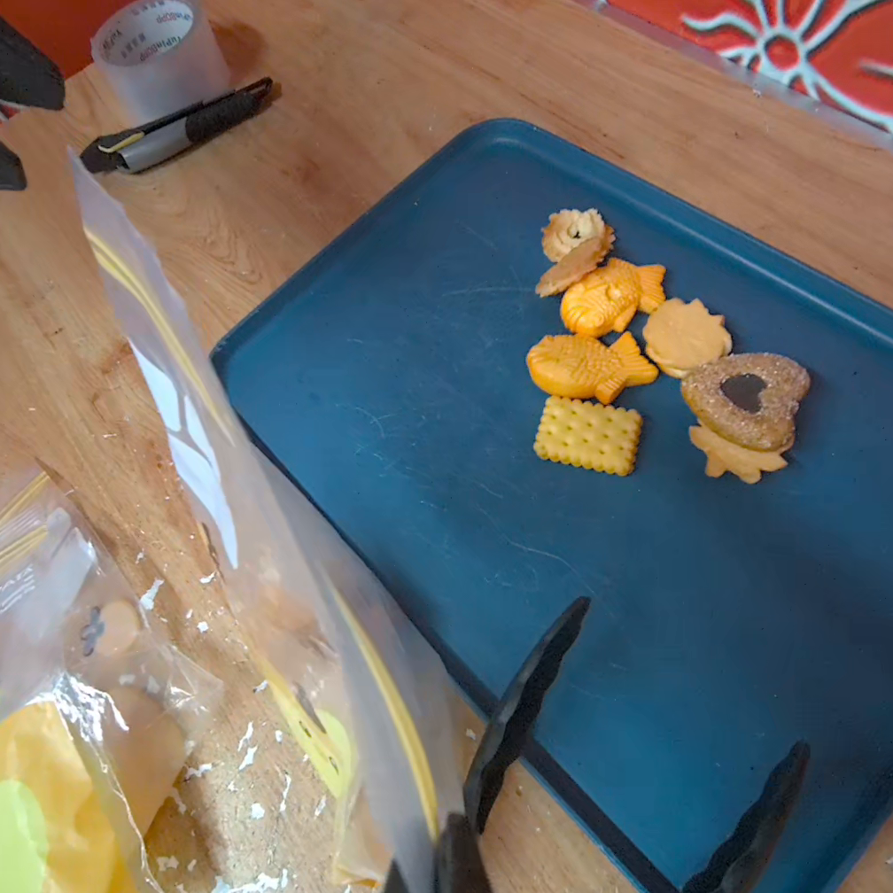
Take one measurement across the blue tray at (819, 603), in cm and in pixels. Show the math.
True size ≈ 27.5 cm
Opposite edges: (470, 697), (785, 256)
Size in the image = √((785 − 470)² + (697 − 256)²) = 542 px
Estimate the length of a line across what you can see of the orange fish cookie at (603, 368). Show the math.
True size ≈ 6.4 cm
Opposite edges: (530, 371), (656, 367)
Size in the image = √((656 − 530)² + (371 − 367)²) = 126 px
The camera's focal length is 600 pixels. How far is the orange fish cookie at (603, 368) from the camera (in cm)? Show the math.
Distance from the camera = focal length × true size ÷ size in the image = 600 × 6.4 ÷ 126 = 30.5 cm
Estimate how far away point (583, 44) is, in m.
0.440
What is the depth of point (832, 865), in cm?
21.4
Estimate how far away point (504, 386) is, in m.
0.325
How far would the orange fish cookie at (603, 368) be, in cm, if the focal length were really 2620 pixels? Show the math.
Distance from the camera = focal length × true size ÷ size in the image = 2620 × 6.4 ÷ 126 = 133.1 cm
